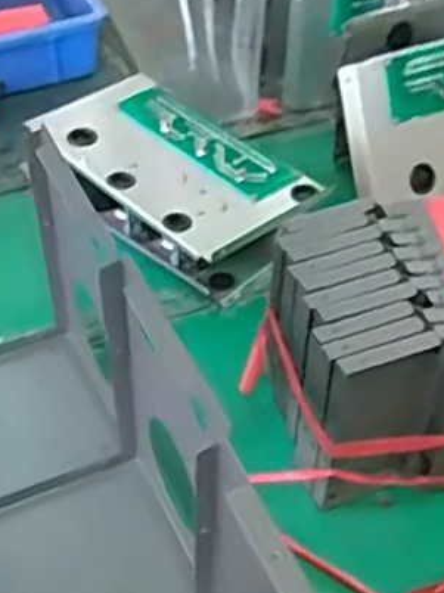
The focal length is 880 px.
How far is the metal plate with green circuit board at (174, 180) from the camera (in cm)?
84.7
